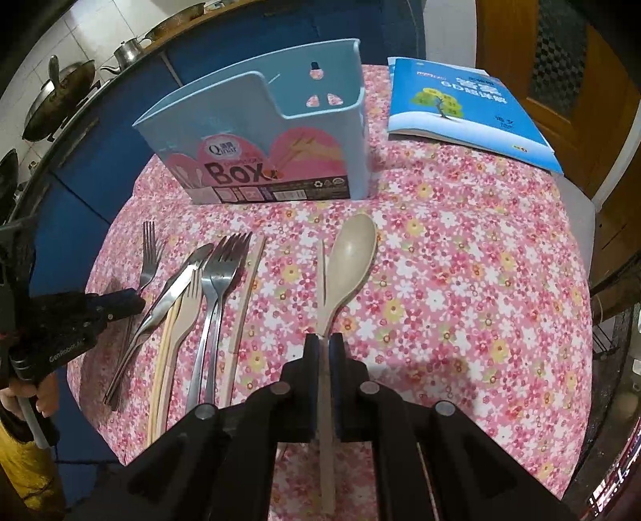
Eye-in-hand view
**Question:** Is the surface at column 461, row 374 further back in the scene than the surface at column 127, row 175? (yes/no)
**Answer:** No.

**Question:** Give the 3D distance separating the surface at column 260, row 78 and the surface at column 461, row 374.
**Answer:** 19.7 centimetres.

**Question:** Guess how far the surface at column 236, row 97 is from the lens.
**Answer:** 10.9 centimetres.

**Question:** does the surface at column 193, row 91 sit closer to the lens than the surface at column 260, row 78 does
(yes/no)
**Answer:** No.

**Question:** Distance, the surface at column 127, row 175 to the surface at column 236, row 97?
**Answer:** 49.1 centimetres.

